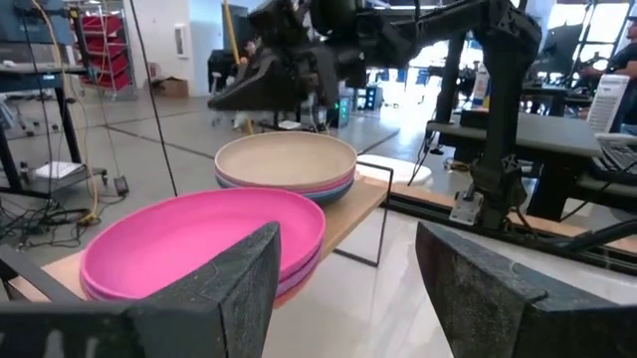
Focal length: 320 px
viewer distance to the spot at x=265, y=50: 35 centimeters
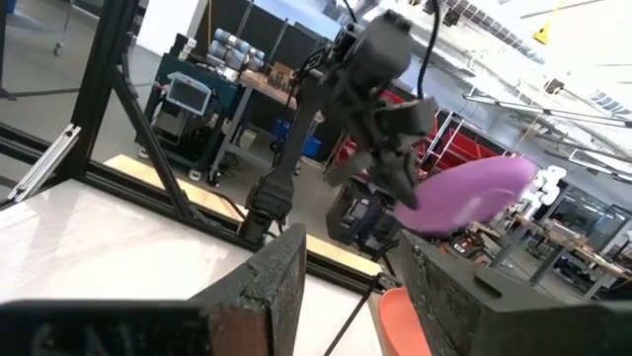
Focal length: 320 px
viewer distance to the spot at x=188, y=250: 57 centimeters
